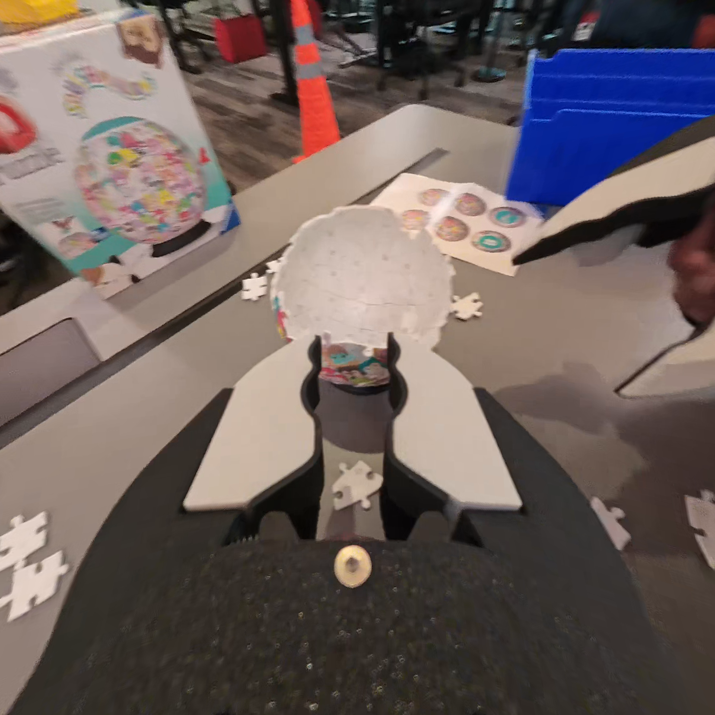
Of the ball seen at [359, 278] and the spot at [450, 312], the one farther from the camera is the spot at [450, 312].
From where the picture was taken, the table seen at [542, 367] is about 26.1 cm away.
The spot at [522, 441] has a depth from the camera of 7.6 cm.
